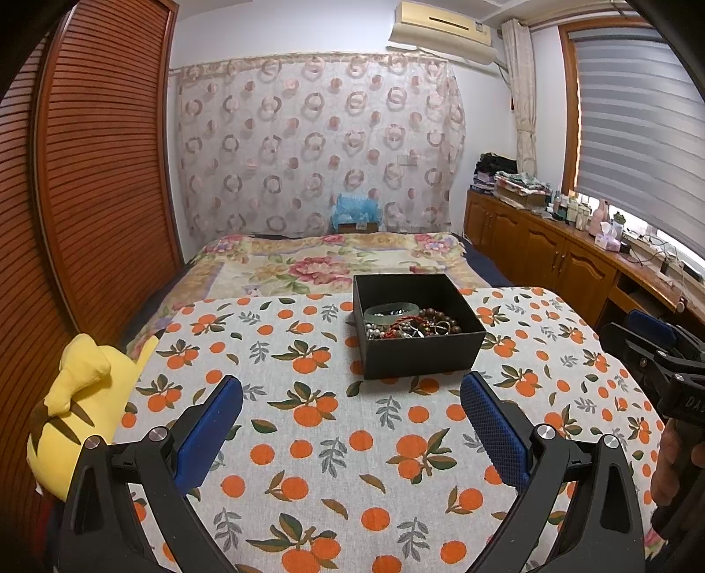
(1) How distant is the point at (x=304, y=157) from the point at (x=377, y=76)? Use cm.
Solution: 88.0 cm.
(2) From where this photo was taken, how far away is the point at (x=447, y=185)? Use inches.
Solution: 78.9 in.
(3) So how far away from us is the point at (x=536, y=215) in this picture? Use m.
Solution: 1.376 m.
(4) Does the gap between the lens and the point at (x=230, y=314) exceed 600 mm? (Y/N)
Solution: N.
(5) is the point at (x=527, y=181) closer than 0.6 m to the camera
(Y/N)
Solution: N.
